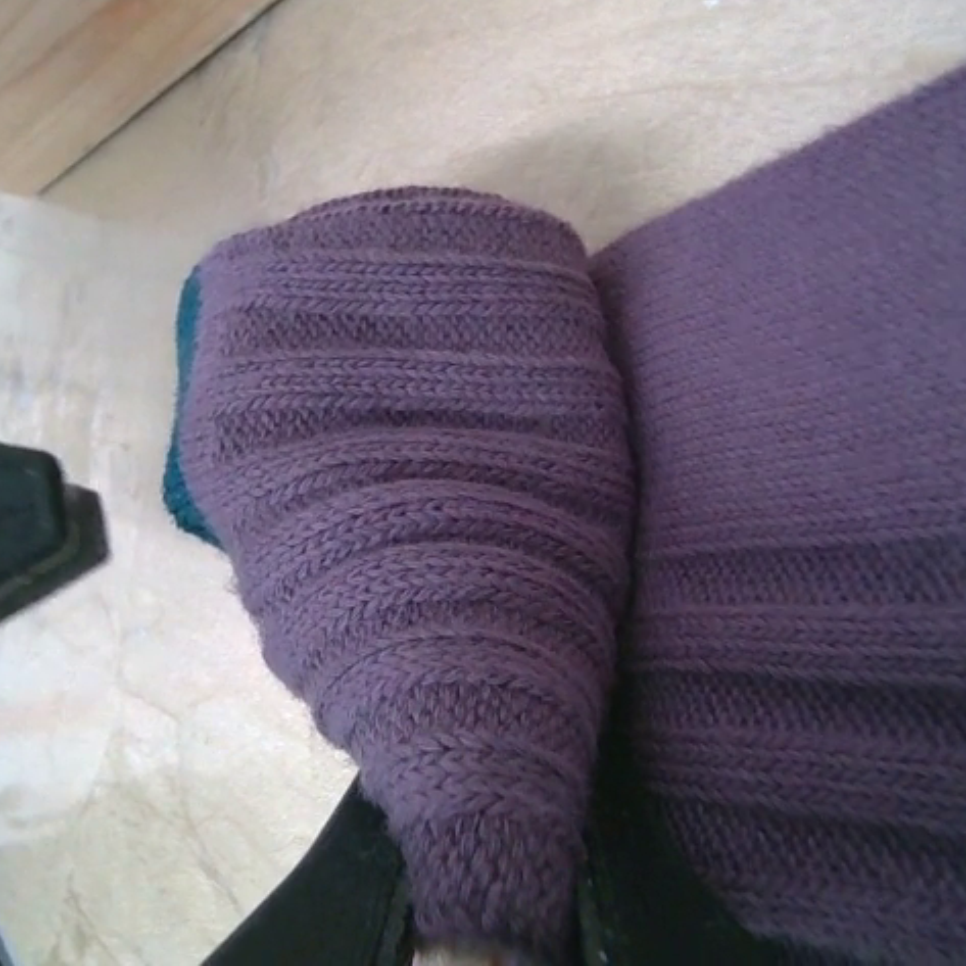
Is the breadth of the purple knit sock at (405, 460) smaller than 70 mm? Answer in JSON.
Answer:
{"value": true}
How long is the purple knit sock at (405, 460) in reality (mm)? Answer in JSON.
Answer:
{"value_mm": 60}
